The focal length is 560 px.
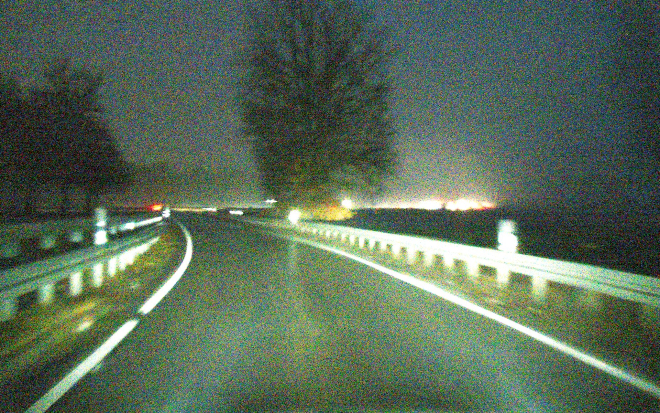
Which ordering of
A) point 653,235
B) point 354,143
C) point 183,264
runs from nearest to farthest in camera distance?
point 653,235 → point 183,264 → point 354,143

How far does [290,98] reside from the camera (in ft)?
99.1

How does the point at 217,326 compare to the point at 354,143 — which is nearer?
the point at 217,326

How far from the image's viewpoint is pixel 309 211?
34.5 meters

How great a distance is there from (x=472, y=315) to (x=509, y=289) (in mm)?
2307

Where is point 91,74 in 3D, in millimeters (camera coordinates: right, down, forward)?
(-14549, -7328, 33157)

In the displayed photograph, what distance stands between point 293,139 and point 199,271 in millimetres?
24470

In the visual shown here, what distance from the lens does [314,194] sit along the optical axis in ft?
115

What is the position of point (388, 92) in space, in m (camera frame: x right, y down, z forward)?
(3.21, -6.33, 33.32)

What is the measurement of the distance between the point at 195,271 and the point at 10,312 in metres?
6.76

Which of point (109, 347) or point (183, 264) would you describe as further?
point (183, 264)

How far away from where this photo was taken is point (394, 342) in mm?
6317

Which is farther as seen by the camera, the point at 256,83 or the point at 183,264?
the point at 256,83

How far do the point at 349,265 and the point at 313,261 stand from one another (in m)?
1.39

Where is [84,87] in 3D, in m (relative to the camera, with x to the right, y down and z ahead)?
(-14.94, -6.56, 33.03)

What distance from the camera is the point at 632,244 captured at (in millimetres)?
10329

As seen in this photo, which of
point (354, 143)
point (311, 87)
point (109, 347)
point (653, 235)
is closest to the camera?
point (109, 347)

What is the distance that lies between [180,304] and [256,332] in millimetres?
2537

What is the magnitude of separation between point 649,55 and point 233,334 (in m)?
10.7

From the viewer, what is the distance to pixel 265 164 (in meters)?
50.3

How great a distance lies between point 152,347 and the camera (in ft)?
20.3

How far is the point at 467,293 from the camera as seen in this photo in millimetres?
9764

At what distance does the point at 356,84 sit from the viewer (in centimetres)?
4076
